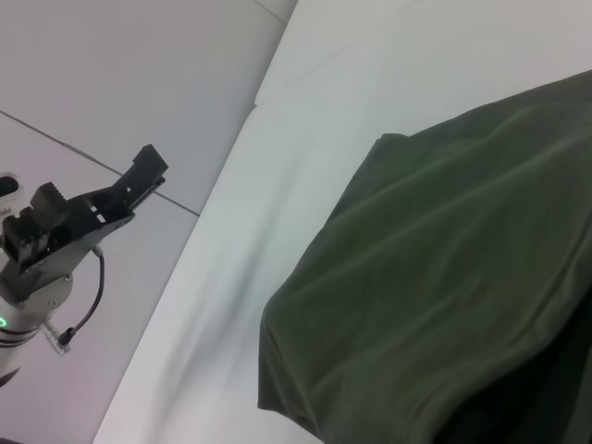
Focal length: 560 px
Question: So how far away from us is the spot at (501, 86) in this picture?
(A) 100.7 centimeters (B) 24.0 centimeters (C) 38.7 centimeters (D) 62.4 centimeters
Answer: (C) 38.7 centimeters

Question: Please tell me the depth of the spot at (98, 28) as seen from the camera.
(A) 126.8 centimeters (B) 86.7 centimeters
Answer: (B) 86.7 centimeters

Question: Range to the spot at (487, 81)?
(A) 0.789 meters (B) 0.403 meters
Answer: (B) 0.403 meters

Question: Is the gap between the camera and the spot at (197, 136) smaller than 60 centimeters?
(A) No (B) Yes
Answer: (A) No

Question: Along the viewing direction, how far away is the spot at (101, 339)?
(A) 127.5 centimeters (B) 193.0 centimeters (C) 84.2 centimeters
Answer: (C) 84.2 centimeters

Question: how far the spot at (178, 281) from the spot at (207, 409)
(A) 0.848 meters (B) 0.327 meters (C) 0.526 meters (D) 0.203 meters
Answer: (B) 0.327 meters

